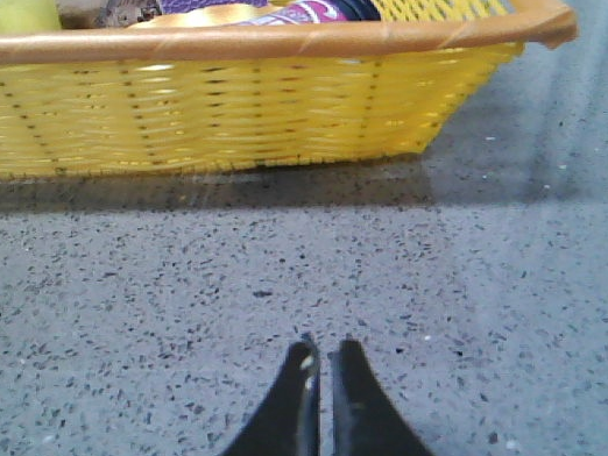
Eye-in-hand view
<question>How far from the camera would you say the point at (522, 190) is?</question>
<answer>around 235 mm</answer>
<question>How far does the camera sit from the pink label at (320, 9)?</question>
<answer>around 241 mm</answer>
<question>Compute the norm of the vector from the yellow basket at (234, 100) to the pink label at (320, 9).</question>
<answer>around 75 mm</answer>
